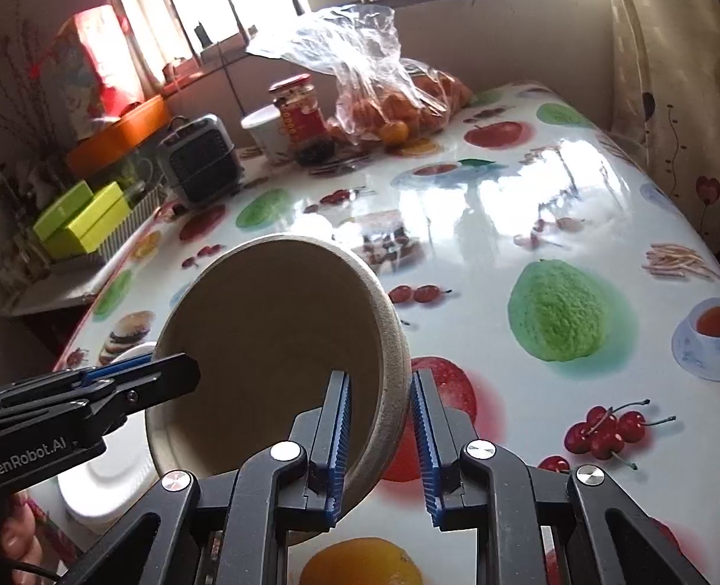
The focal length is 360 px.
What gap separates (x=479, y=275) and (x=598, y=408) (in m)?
0.13

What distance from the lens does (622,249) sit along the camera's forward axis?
227mm

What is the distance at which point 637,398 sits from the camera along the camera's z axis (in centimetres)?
15.3

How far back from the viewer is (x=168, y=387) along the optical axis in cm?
14.1

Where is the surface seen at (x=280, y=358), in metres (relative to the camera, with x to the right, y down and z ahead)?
(-0.040, 0.033, 0.178)

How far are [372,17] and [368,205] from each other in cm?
35.0

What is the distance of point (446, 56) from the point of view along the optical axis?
1.880 ft

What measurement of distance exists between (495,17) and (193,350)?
28.50 inches

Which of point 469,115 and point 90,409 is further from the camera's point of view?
point 469,115

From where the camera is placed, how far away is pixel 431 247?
30.3 cm

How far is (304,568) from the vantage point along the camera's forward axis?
0.15 meters

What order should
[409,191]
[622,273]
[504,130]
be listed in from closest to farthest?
[622,273]
[409,191]
[504,130]

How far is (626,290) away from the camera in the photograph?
20.3 cm

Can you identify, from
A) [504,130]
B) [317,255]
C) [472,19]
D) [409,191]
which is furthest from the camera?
[472,19]

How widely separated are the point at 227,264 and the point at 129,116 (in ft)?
2.40

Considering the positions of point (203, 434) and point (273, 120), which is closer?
point (203, 434)

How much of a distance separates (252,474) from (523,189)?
0.34m

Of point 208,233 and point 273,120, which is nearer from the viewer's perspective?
point 208,233

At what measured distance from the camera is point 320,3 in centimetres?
59.9

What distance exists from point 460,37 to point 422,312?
0.59 m

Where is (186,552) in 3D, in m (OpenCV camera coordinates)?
(-0.035, 0.052, 0.052)

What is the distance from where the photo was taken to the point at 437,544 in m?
0.14

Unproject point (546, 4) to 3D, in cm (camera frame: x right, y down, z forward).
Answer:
(34.8, -55.2, 45.4)
